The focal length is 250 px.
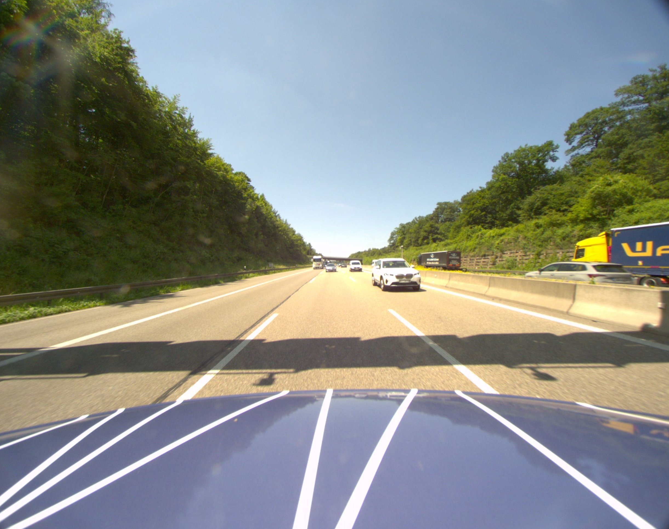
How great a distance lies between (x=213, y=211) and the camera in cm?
4470

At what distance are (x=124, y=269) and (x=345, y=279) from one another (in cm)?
1630

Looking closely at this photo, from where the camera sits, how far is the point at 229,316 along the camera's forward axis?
8022mm

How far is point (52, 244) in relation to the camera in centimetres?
1326

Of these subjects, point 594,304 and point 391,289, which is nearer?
point 594,304

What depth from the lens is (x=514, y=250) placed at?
41452 mm

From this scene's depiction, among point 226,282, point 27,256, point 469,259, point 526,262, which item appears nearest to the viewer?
point 27,256

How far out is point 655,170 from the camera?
3782 cm

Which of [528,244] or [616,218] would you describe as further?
[528,244]

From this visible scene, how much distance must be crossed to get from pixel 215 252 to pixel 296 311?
3093 centimetres

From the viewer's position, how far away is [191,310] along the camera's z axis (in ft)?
30.3

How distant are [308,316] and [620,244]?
73.6 ft

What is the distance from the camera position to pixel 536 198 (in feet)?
194

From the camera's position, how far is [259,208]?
61.3m

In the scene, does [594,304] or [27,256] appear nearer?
[594,304]

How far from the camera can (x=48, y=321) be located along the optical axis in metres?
7.85

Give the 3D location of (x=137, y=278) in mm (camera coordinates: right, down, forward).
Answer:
(-12927, 931, 16109)

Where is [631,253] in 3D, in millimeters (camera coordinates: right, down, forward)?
(19362, -730, 16700)

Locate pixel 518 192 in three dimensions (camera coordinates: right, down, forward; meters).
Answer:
(53.70, -20.89, 74.08)

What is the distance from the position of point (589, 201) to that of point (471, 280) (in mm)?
32378

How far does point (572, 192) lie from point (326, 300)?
2810 inches

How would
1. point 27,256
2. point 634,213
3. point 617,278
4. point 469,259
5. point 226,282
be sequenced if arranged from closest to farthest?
point 617,278 < point 27,256 < point 226,282 < point 634,213 < point 469,259

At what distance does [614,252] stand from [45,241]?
34788 mm
